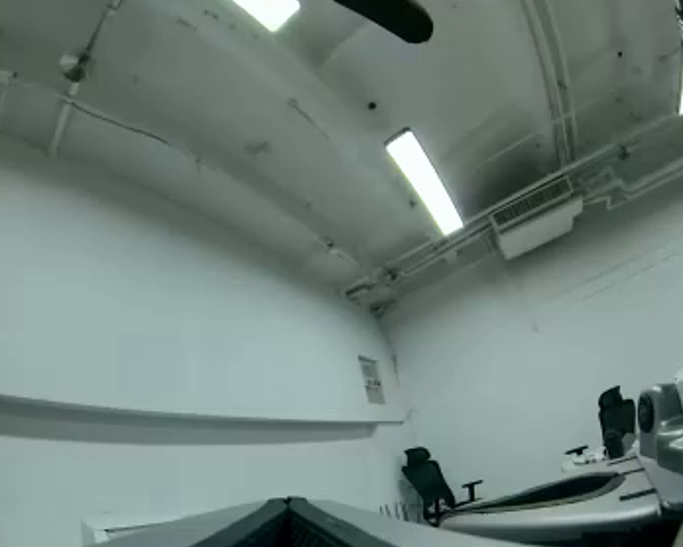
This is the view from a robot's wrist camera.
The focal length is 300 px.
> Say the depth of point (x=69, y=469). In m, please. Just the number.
0.70
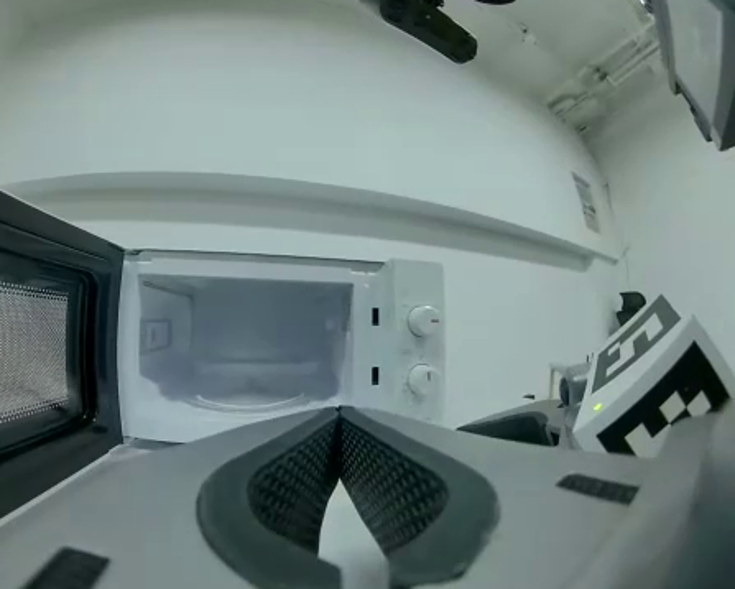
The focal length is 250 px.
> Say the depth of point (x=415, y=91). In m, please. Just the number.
1.12
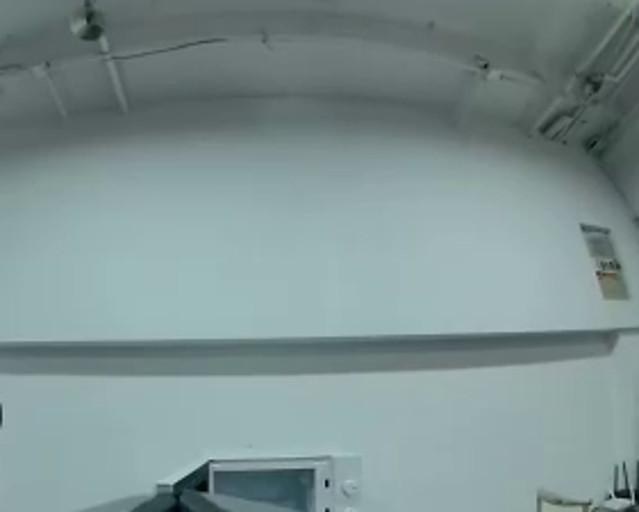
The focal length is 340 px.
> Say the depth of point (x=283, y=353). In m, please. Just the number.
1.52
